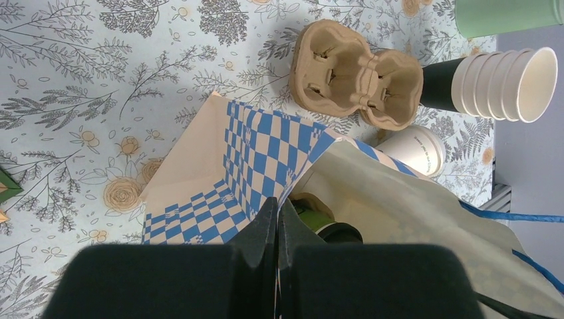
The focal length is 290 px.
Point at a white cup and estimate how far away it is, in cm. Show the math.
Position in the image: (414, 145)
Edges: (394, 134), (443, 161)
Size in the image = √((443 − 394)² + (161 − 134)²) = 56 px
True size ≈ 8.2 cm
Distance from the camera = focal length × true size ÷ size in the image = 290 × 8.2 ÷ 56 = 42.5 cm
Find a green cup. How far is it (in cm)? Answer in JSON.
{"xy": [486, 16], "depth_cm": 47.0}
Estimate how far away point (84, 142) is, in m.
0.289
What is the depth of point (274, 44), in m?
0.362
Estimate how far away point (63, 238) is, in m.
0.298
